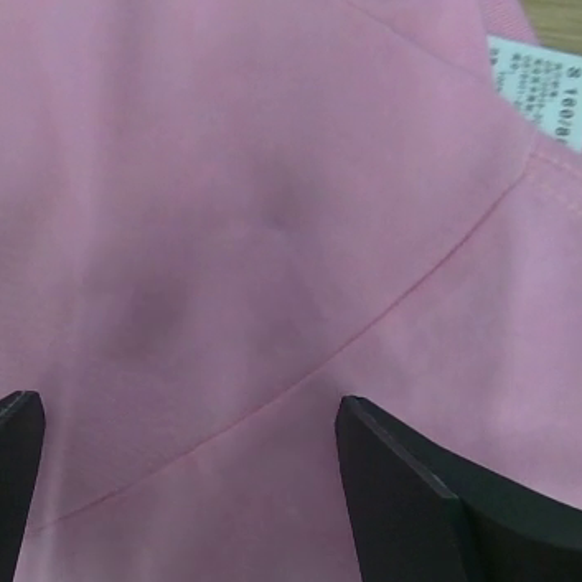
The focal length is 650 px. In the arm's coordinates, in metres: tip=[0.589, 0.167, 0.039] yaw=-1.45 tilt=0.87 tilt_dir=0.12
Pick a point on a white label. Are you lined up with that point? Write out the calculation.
White label: pixel (551, 84)
Spot straight below the gripper: (185, 407)
Offset right in the picture ~ 0.090 m
Offset up in the picture ~ 0.081 m
Picture right, in the arm's axes = (cos(yaw), sin(yaw)) = (cos(-1.45), sin(-1.45)) = (0.121, -0.993)
Picture up, in the arm's axes = (-sin(yaw), cos(yaw)) = (0.993, 0.121)
Move = offset right * picture right + offset up * picture up = 0.090 * (0.121, -0.993) + 0.081 * (0.993, 0.121) = (0.091, -0.080) m
New position = tip + move = (0.589, 0.167) + (0.091, -0.080) = (0.680, 0.087) m
Length of the move = sqrt(0.091**2 + (-0.080)**2) = 0.121 m
Lined up (within 0.02 m)? 0.121 >= 0.02, so no
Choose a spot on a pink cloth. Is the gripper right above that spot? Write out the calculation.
Pink cloth: pixel (197, 192)
Spot straight below the gripper: (185, 407)
Offset right in the picture ~ 0.002 m
Offset up in the picture ~ 0.053 m
Picture right, in the arm's axes = (cos(yaw), sin(yaw)) = (cos(-1.45), sin(-1.45)) = (0.121, -0.993)
Picture up, in the arm's axes = (-sin(yaw), cos(yaw)) = (0.993, 0.121)
Move = offset right * picture right + offset up * picture up = 0.002 * (0.121, -0.993) + 0.053 * (0.993, 0.121) = (0.053, 0.004) m
New position = tip + move = (0.589, 0.167) + (0.053, 0.004) = (0.642, 0.171) m
Length of the move = sqrt(0.053**2 + 0.004**2) = 0.053 m
Lined up (within 0.02 m)? 0.053 >= 0.02, so no
